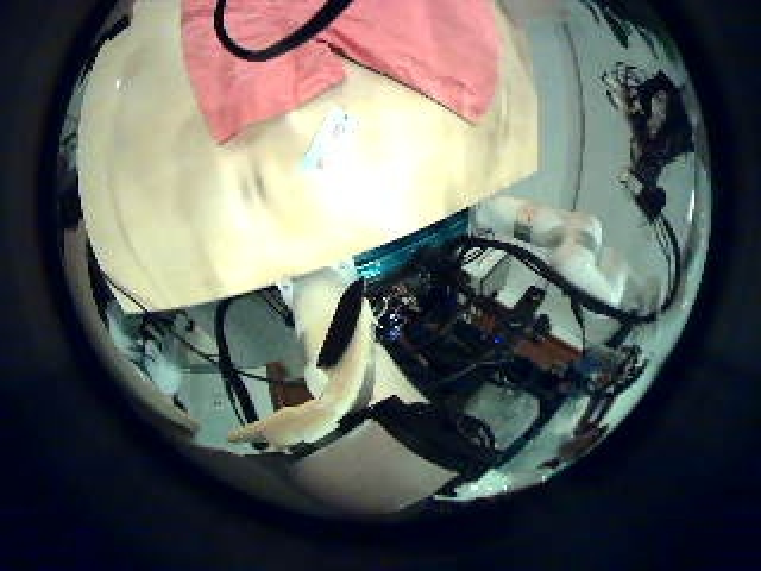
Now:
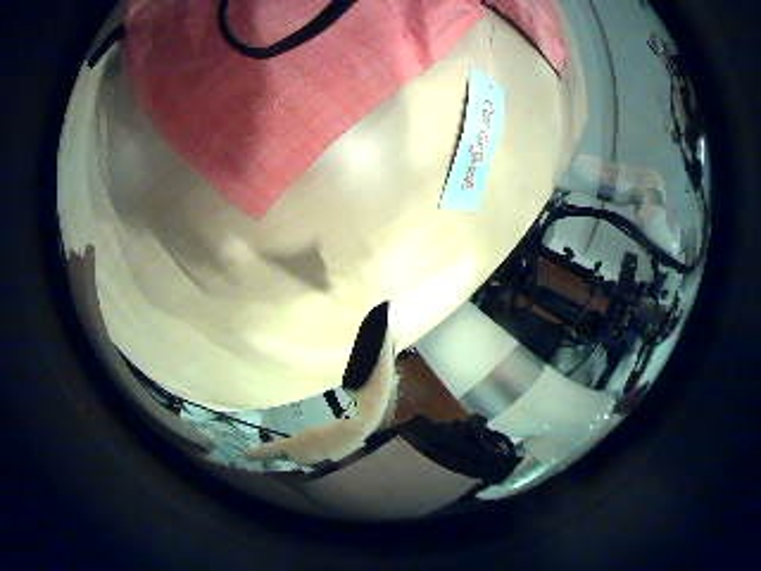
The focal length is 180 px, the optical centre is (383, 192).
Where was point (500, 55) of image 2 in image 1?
[364, 100]
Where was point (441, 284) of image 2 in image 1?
[299, 230]
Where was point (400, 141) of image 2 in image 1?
[278, 136]
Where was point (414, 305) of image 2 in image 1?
[279, 236]
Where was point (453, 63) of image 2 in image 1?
[317, 105]
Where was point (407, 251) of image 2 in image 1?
[274, 190]
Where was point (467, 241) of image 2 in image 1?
[319, 206]
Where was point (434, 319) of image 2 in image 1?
[297, 265]
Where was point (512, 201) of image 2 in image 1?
[369, 196]
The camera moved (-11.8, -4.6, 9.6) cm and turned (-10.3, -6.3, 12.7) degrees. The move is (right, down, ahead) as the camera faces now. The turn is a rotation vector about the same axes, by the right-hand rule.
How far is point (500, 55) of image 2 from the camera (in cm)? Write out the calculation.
In image 1: (364, 100)
Lens distortion: too large to triangulate
Depth by eye ~ 9.7 cm
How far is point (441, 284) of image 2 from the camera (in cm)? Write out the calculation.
In image 1: (299, 230)
Lens distortion: too large to triangulate
Depth by eye ~ 13.0 cm
